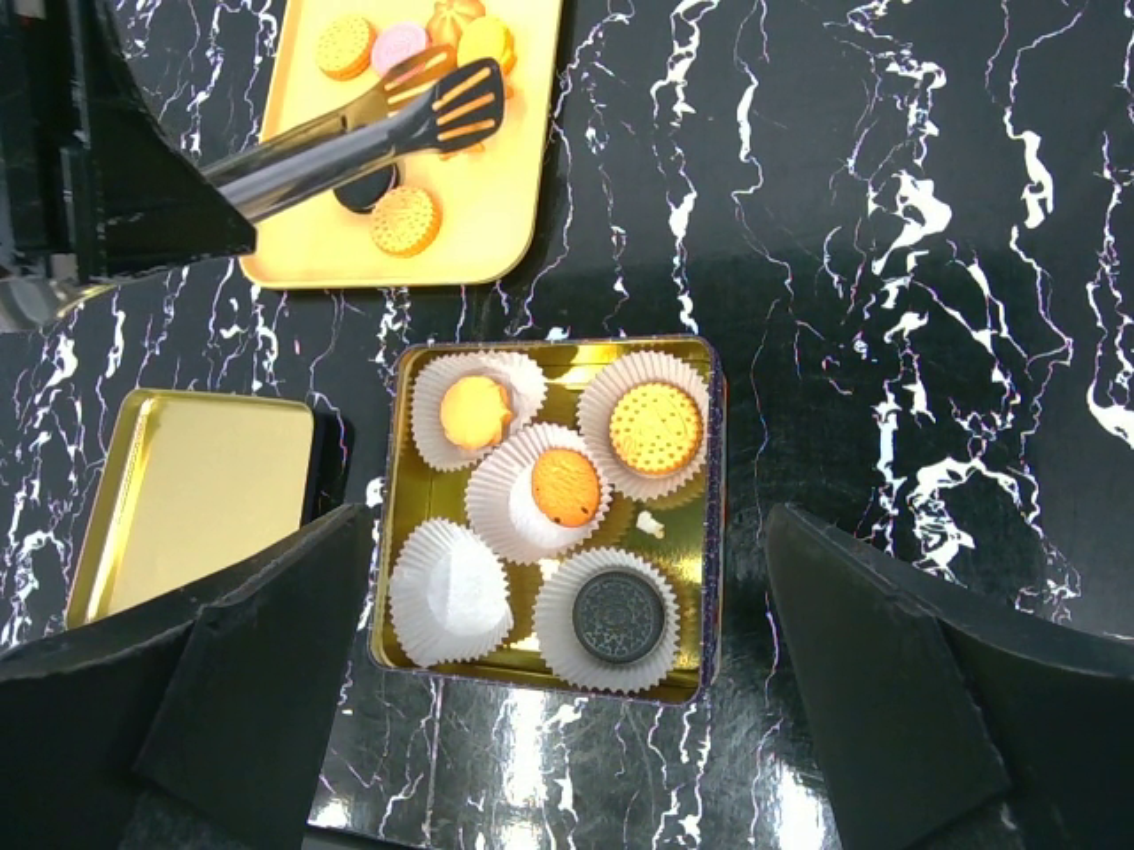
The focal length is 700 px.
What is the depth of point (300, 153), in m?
0.319
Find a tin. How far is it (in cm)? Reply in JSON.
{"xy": [709, 514], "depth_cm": 31.0}
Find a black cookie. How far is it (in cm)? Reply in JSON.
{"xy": [615, 613], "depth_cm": 34.9}
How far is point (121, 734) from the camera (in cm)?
6.9
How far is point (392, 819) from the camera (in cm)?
38.5
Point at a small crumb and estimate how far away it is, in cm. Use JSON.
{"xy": [651, 525], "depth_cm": 36.3}
